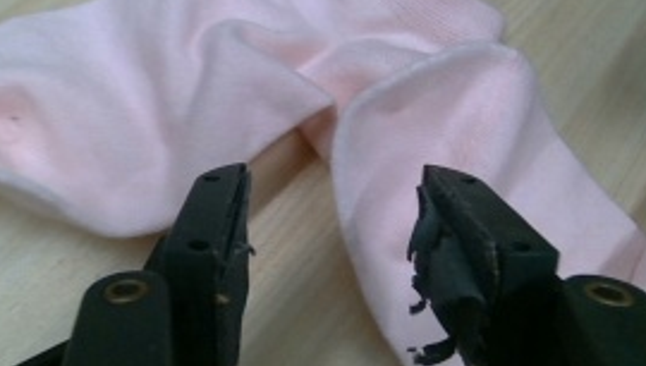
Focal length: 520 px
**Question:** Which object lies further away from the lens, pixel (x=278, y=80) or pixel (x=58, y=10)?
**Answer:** Pixel (x=58, y=10)

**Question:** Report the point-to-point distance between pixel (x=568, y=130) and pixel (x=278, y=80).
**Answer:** 3.6 in

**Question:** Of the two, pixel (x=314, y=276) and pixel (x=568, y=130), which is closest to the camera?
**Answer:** Pixel (x=314, y=276)

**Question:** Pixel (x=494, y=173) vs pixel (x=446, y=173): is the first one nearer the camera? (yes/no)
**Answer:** No

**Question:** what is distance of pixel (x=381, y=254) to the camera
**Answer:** 4.5 in

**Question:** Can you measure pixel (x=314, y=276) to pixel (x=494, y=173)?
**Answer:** 2.0 in

